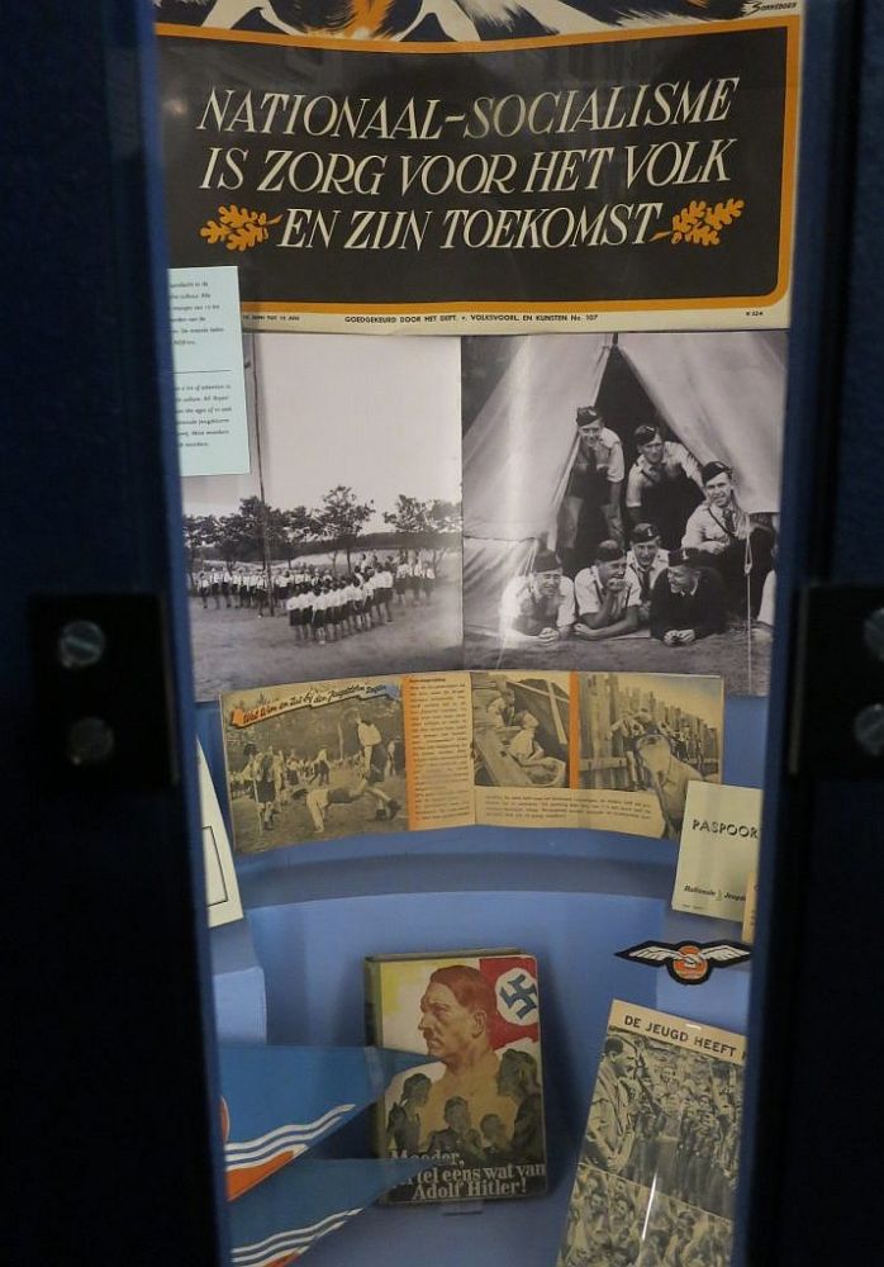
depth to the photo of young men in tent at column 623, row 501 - 1.37 m.
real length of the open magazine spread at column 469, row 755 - 0.46 m.
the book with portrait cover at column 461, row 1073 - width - 0.14 m.
